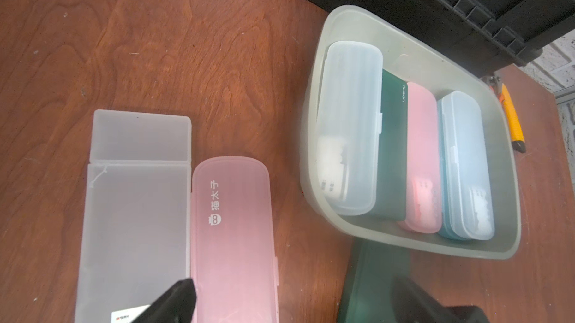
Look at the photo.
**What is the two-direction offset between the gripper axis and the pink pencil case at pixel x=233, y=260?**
left: 5.7cm; down: 7.3cm

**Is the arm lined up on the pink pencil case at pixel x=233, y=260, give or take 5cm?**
nope

